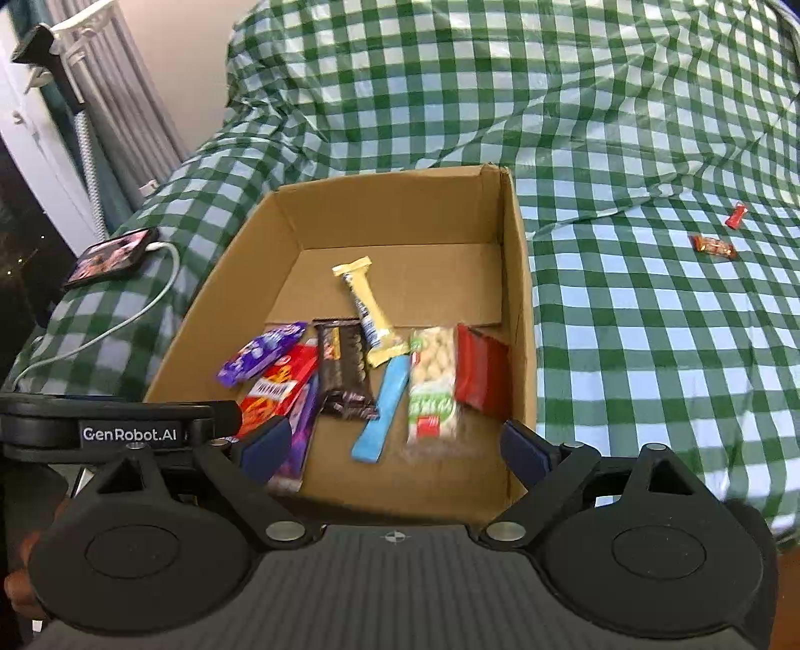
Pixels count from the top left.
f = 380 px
depth to the yellow bar:
35.5 centimeters
blue stick pixel:
(382,409)
red packet position in the image:
(479,370)
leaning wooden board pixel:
not in the image
